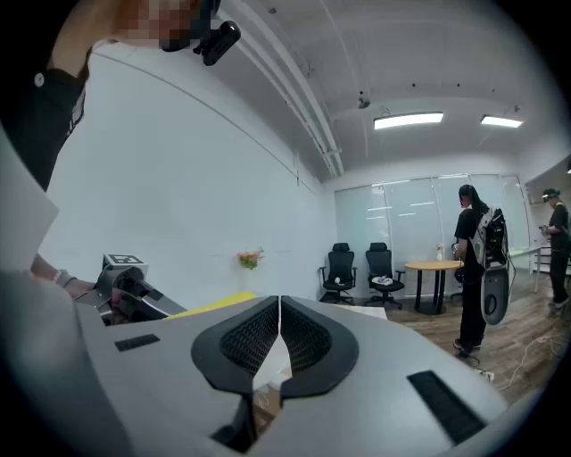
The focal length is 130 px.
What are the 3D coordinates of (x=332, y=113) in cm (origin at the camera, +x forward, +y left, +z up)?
(185.6, -85.8, 202.3)

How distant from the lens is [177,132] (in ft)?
1.925

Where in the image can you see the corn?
(216,304)

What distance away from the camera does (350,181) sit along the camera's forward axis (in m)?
2.729

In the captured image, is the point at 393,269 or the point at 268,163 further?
the point at 393,269

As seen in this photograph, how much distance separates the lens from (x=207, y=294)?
72.2 centimetres

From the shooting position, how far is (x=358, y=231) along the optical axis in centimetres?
259.5

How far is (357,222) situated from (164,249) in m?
3.000

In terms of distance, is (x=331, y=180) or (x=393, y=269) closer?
(x=393, y=269)

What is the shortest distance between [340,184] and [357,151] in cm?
90.7

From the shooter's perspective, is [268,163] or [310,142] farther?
[310,142]

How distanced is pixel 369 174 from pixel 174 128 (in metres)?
3.245

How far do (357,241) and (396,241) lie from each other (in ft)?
2.603

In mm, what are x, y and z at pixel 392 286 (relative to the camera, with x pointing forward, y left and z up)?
(1643, -1668, -884)

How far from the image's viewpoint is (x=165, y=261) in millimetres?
550

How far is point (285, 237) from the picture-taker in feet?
5.140

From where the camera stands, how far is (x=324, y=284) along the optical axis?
86.42 inches

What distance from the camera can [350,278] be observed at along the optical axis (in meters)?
2.206
